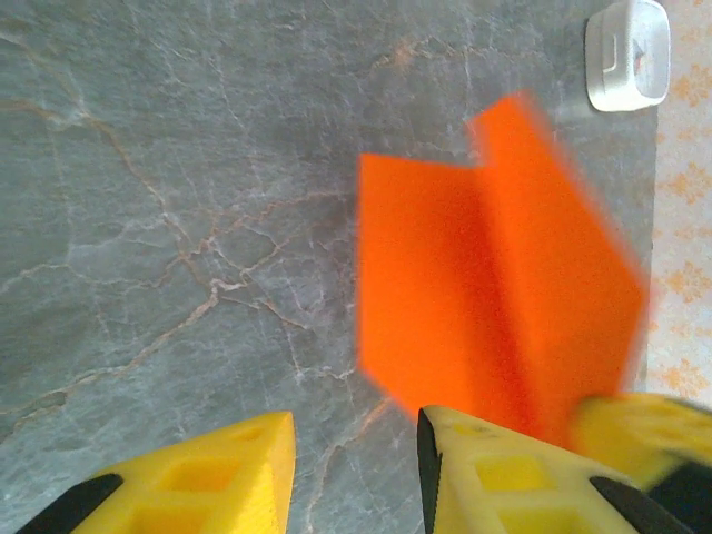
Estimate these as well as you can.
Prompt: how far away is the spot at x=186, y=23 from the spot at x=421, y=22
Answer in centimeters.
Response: ~13.5 centimeters

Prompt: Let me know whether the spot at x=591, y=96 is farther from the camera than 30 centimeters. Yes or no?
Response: Yes

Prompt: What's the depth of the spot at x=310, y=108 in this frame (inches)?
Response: ~7.1 inches

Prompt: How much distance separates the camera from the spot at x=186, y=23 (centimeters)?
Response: ~14.4 centimeters

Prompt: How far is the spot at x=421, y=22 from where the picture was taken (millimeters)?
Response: ~230 millimeters

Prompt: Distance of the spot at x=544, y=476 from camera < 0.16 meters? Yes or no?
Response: Yes

